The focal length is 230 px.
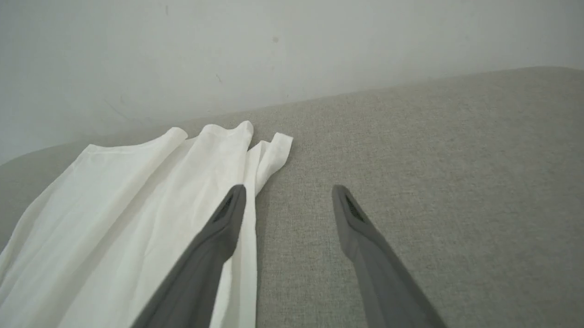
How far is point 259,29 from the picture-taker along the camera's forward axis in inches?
14.52

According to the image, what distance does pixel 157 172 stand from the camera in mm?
269

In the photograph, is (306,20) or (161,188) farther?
(306,20)

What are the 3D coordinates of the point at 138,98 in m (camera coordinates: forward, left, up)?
(0.480, 0.328, 0.140)

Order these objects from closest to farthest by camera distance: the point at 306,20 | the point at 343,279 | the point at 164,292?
the point at 164,292, the point at 343,279, the point at 306,20

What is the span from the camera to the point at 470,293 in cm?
14.0

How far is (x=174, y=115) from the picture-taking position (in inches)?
20.40

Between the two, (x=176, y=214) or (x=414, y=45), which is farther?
(x=414, y=45)

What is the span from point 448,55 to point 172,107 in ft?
1.82

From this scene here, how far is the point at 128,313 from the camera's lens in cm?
16.7

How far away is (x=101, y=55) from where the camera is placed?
1.321 ft

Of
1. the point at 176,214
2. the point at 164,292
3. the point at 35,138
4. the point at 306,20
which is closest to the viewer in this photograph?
the point at 164,292

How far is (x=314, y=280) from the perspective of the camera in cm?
16.3

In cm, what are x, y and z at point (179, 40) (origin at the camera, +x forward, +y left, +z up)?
(38.3, 19.3, 21.1)

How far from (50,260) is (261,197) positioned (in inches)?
8.89

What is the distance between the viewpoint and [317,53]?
39.8 centimetres

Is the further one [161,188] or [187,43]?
[187,43]

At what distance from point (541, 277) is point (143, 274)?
0.934 feet

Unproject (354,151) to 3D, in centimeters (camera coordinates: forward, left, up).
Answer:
(23.7, -6.4, 1.2)

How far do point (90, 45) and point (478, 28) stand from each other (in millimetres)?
662

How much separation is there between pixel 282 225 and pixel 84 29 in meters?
0.47

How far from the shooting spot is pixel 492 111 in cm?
24.3

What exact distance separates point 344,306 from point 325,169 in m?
0.12
